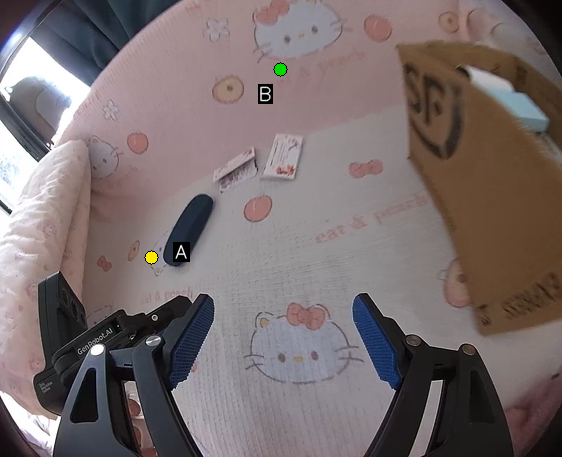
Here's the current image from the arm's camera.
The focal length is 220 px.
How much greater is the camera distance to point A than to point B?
0.107 metres
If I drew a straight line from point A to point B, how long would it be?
0.504 metres
